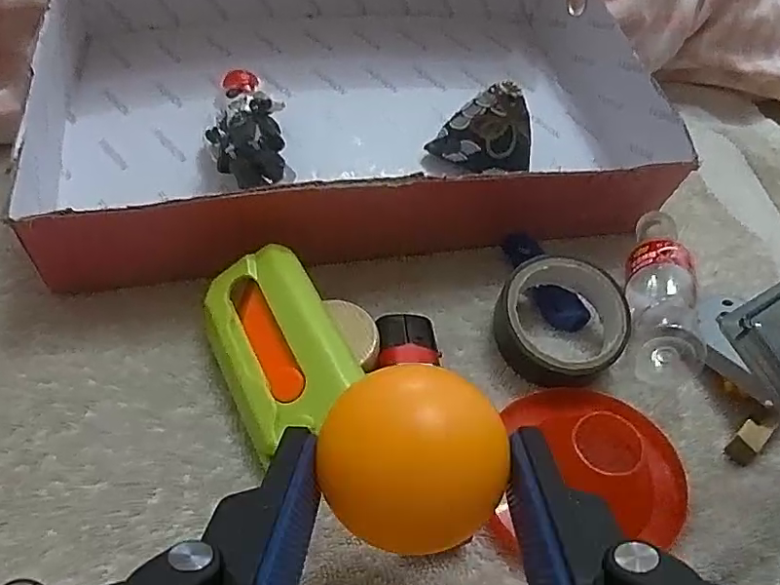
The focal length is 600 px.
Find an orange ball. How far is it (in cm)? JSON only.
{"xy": [413, 461], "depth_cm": 10.4}
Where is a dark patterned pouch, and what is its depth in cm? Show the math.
Pixel: (481, 131)
Endpoints: (440, 129), (531, 125)
Span in pixels = √((531 − 440)² + (129 − 125)²) = 91 px
Physical span ≈ 4.1 cm
Distance from the camera = focal length × physical span ÷ span in pixels = 600 × 4.1 ÷ 91 = 27.0 cm
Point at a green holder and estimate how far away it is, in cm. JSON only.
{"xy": [280, 344], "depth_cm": 17.7}
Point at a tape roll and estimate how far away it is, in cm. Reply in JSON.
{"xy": [560, 321], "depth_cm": 22.6}
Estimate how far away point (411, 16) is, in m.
0.33
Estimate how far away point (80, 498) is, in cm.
15.0
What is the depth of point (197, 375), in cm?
18.9
